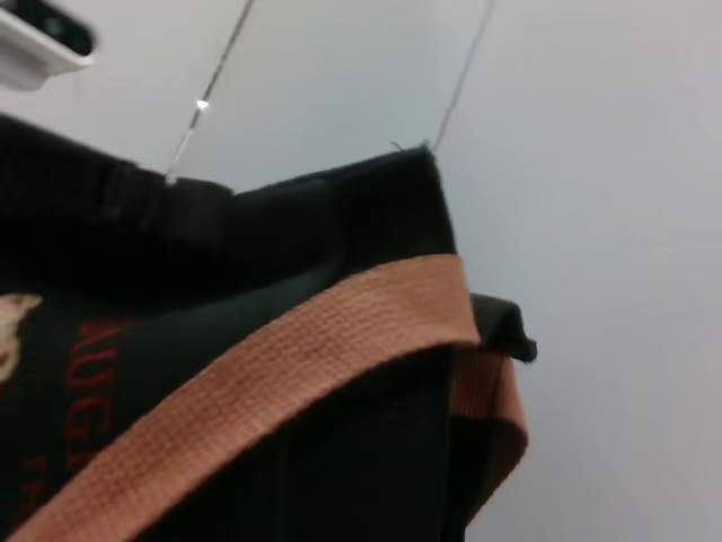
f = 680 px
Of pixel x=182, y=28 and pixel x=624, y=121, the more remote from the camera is pixel x=182, y=28.
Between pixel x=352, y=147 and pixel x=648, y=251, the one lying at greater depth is pixel x=352, y=147.
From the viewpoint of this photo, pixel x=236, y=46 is 968 millimeters away.
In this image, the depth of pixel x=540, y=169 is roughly 654 millimeters.
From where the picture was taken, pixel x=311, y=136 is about 828 millimeters away.
